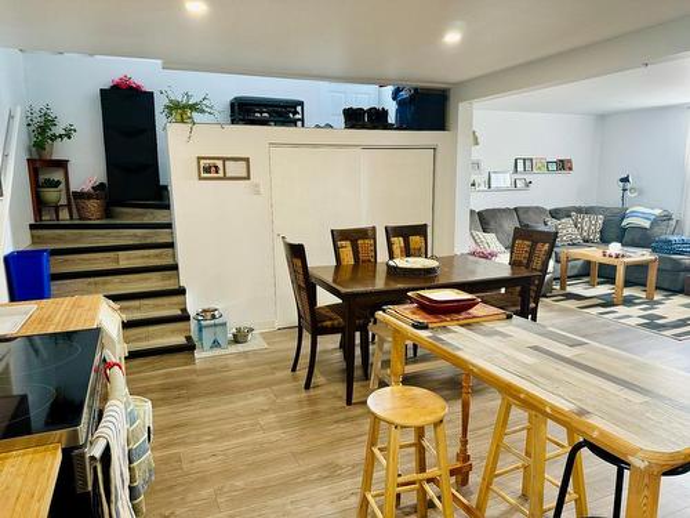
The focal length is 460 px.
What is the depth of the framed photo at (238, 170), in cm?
430.5
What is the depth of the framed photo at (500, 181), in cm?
714.8
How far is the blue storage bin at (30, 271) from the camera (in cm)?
283.4
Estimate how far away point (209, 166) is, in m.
4.20
